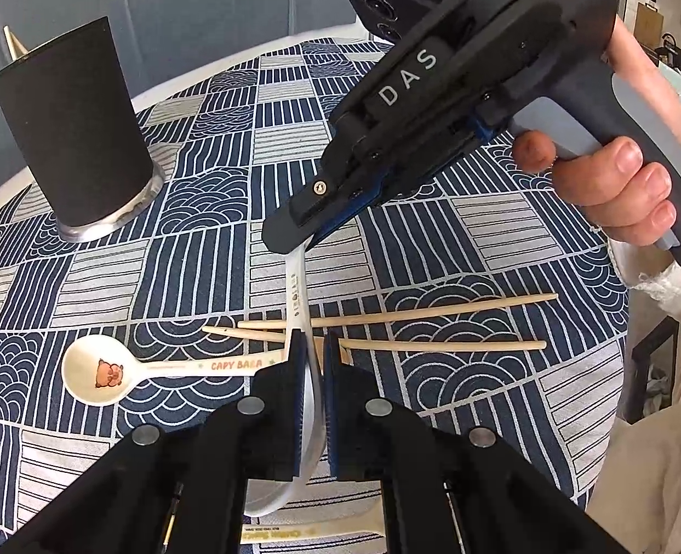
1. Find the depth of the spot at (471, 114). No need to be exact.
0.11 meters.
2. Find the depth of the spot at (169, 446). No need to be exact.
0.06 meters.
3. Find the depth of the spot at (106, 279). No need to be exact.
0.20 meters.
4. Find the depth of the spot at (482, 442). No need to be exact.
0.07 meters.
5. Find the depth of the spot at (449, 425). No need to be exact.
0.14 meters.
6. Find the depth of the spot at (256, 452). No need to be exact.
0.07 meters.
